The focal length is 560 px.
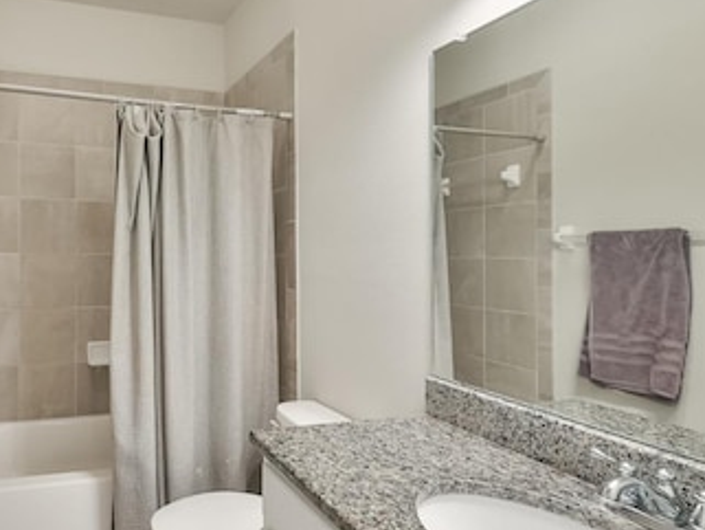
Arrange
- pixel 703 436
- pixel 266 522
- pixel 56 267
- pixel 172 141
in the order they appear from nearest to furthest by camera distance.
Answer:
pixel 703 436
pixel 266 522
pixel 172 141
pixel 56 267

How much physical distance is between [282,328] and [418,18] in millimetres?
1320

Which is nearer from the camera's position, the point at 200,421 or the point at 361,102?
the point at 361,102

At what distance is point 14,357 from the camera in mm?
2480

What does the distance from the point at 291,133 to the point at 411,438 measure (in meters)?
1.34

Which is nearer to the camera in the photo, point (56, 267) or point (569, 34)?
point (569, 34)

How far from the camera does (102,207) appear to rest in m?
2.69

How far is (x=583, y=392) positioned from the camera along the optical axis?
1257 mm

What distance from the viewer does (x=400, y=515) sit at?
98 cm

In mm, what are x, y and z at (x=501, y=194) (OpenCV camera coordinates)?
(328, -173, 1407)

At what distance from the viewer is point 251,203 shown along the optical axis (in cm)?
221

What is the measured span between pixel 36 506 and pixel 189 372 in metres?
0.73

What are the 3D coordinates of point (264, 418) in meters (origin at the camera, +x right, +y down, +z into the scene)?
(-0.37, 0.60, 2.27)

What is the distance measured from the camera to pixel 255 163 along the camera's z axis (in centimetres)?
222

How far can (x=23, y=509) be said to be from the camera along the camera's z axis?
75.4 inches

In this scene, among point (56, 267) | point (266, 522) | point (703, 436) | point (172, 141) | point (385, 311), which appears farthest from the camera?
point (56, 267)

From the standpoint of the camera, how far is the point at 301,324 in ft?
7.27

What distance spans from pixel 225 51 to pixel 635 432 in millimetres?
2597

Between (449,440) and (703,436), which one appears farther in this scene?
(449,440)

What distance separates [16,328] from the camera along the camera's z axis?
248 cm

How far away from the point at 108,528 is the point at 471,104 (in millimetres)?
1974

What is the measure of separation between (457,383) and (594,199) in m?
0.55

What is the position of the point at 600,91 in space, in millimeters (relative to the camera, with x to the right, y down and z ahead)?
(464, -348, 1197)
